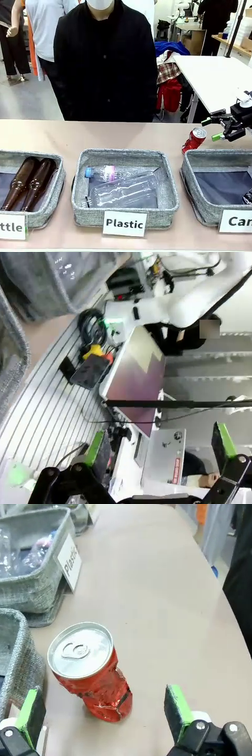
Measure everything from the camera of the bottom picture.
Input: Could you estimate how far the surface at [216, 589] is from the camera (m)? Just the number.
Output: 0.440
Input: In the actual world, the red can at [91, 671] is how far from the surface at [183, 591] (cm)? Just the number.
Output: 32.0
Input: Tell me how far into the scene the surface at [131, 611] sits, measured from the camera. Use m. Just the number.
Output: 0.375
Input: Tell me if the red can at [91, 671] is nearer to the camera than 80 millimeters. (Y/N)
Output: N
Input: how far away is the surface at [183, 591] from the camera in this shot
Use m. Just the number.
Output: 0.424
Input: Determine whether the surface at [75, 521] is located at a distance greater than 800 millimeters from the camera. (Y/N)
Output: N
